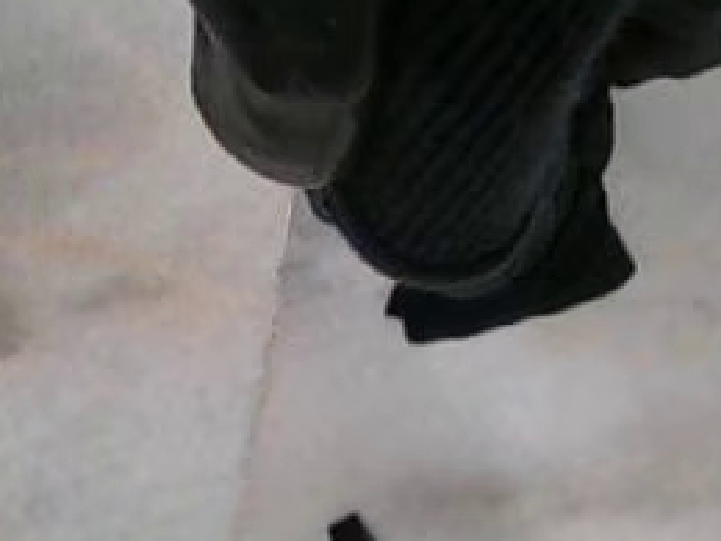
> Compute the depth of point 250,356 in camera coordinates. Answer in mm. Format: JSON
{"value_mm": 683}
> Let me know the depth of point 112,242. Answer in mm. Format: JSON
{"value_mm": 681}
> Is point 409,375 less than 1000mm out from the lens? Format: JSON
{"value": true}
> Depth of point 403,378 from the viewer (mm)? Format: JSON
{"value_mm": 673}
